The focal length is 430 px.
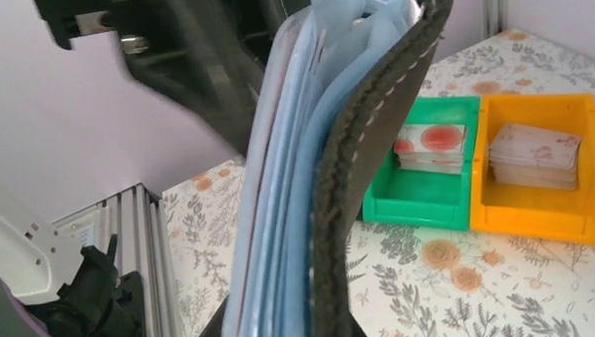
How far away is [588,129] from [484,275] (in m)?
0.195

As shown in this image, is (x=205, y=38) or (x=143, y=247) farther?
(x=143, y=247)

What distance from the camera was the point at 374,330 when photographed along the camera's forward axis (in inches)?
17.89

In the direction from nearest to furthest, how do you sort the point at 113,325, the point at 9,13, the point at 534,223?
1. the point at 534,223
2. the point at 113,325
3. the point at 9,13

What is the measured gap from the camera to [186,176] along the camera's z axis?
0.796 meters

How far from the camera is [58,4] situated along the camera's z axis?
5.24 inches

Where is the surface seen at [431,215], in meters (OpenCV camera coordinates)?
(0.152, 0.054, 0.496)

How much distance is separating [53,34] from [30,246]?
0.316 meters

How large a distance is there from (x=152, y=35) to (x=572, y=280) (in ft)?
1.524

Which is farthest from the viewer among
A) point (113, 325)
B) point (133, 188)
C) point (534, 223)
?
point (133, 188)

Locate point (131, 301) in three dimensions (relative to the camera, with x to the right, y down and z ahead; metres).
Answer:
(-0.224, 0.179, 0.566)

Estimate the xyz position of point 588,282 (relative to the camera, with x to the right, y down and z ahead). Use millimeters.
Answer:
(284, 111, 429)

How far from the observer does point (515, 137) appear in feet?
1.760

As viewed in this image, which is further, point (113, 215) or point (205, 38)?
point (113, 215)

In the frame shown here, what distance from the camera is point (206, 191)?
703 millimetres

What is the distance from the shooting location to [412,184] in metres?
0.583

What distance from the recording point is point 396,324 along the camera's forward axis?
17.81 inches

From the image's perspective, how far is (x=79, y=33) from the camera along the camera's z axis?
145 millimetres

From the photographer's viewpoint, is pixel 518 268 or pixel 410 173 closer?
pixel 518 268

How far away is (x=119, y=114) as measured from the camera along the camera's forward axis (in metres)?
0.683

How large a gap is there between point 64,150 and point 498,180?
25.62 inches

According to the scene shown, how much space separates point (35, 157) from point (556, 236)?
732 millimetres

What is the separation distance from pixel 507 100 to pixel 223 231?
419 mm
